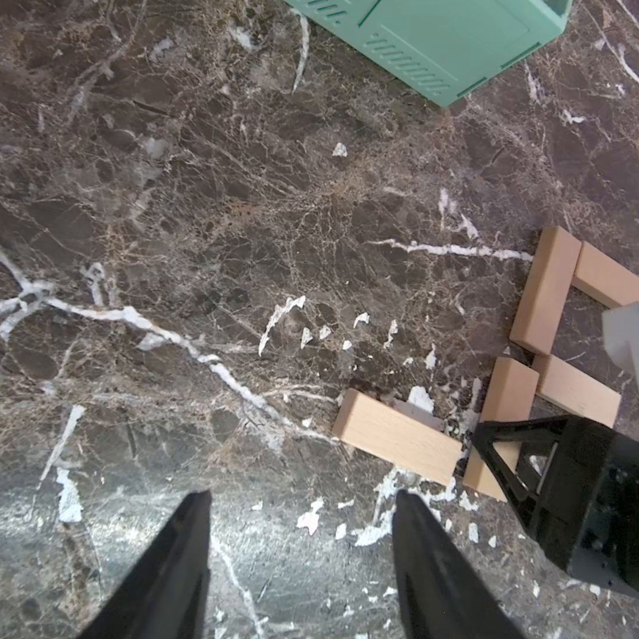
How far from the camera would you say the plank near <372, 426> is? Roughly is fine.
Around 24 cm.

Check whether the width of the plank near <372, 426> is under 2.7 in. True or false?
true

